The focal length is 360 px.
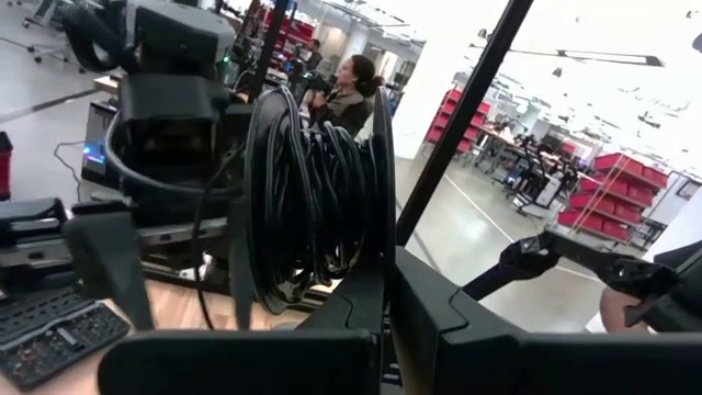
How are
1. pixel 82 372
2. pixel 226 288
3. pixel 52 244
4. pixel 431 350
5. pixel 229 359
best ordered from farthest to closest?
pixel 226 288, pixel 82 372, pixel 52 244, pixel 431 350, pixel 229 359

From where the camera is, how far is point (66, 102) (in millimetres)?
3322

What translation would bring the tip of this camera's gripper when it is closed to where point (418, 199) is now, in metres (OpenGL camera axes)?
(0.131, 0.022, -0.663)

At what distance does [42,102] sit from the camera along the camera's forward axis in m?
3.118

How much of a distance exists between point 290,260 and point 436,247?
11.878 feet

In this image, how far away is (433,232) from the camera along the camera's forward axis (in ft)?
12.909

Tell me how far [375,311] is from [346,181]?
0.171 feet

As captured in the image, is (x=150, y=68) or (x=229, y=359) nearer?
(x=229, y=359)

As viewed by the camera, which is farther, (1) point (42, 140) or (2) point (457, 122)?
(1) point (42, 140)

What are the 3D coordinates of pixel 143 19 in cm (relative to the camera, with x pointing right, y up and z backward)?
(-12.5, 10.8, -20.9)

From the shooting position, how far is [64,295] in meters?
0.651

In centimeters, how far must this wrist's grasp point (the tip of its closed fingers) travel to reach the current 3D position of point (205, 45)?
19.3

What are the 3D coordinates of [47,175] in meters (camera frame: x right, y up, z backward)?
(-1.987, 0.165, -2.285)

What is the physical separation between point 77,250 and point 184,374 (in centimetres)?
18.5

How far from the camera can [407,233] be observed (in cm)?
81.1

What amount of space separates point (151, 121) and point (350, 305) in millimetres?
178

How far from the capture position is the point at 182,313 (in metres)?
0.740

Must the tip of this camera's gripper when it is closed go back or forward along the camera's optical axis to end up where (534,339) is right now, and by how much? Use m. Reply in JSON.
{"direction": "back", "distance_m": 0.074}

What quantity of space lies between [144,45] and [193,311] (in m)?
0.671

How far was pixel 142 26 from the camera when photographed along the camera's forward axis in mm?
211

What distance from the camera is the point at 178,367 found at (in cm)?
3.5

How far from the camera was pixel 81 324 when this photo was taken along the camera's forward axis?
0.612m

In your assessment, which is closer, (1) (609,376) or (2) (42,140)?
(1) (609,376)

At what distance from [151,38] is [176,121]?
0.198 feet

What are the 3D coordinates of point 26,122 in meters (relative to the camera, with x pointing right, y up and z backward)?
(-2.530, 0.605, -2.726)

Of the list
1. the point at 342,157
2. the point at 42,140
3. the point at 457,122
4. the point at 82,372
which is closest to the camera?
the point at 342,157

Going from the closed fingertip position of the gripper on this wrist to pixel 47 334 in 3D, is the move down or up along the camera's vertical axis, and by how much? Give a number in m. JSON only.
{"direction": "down", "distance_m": 0.200}
